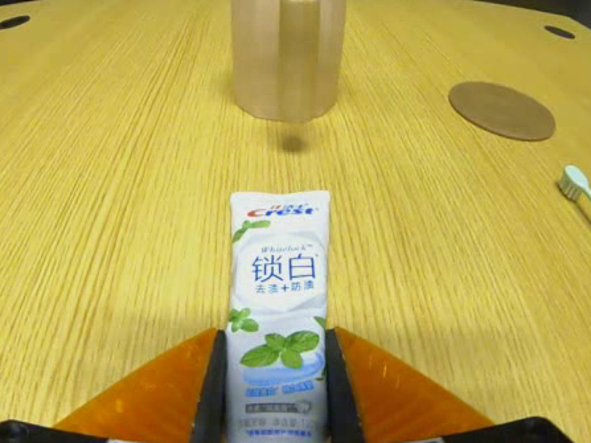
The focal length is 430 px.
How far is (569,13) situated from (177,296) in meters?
0.81

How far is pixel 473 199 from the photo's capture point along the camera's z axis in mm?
202

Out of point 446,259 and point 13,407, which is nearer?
point 13,407

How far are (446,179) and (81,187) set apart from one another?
7.44 inches

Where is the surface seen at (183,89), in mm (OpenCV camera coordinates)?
(-78, -103, 272)

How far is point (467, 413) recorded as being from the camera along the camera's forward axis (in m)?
0.09

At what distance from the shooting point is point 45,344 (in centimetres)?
13.3

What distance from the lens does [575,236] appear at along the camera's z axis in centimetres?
18.5

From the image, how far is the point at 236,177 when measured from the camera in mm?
206

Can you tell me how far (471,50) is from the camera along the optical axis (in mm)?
362

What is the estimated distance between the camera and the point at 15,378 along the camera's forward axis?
0.392 feet

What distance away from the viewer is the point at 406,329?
0.15 meters

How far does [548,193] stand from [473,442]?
0.18 meters

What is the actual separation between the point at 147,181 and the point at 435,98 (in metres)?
0.21

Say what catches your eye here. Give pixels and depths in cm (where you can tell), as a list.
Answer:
- wooden desktop (5,213): 17.5 cm
- round brown coaster (501,110): 27.0 cm
- beige cup (288,42)
- white toothpaste tube (276,318)

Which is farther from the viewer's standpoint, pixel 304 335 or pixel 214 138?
pixel 214 138

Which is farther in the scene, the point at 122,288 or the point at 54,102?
the point at 54,102

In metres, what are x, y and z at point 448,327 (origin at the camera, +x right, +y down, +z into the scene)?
(0.058, 0.047, 0.150)
